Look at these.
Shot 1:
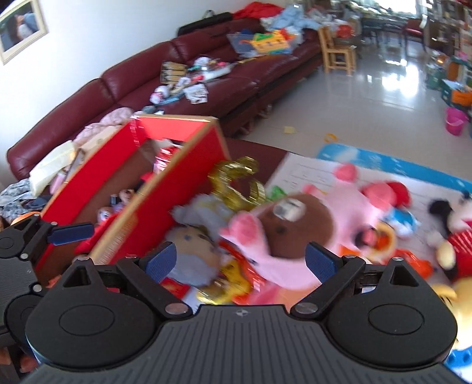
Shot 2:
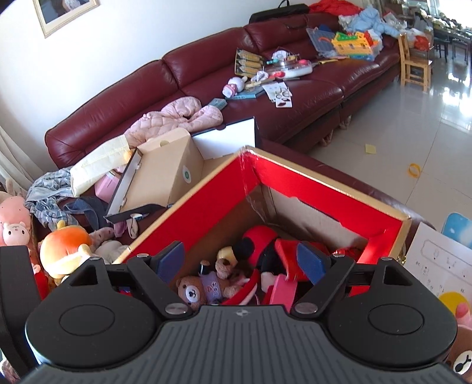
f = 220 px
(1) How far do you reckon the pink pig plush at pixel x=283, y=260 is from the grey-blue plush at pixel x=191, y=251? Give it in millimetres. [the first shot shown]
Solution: 143
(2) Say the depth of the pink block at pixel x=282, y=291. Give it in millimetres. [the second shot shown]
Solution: 296
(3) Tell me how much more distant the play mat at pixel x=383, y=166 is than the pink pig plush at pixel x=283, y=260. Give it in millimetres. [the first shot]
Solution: 227
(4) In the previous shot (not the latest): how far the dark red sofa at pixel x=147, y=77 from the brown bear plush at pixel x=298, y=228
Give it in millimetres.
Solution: 1718
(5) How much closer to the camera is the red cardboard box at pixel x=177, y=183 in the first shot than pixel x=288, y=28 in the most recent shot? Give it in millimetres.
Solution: 1160
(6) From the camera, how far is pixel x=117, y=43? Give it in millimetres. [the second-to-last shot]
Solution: 1279
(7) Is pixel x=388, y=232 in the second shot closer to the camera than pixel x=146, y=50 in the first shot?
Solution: yes
